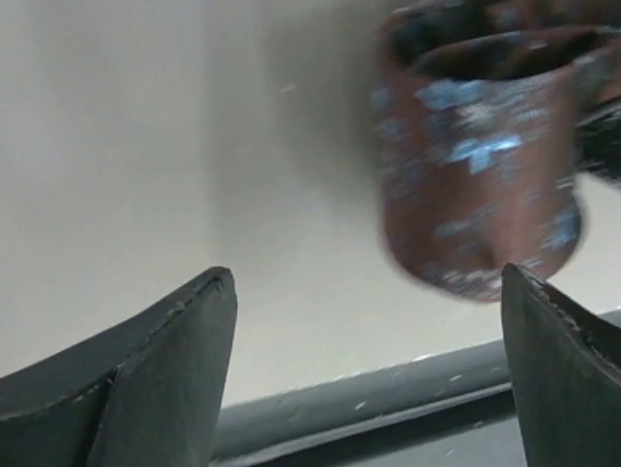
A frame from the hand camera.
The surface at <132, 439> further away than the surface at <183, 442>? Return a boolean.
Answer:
False
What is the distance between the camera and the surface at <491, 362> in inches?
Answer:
10.0
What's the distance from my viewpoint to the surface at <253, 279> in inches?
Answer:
8.1
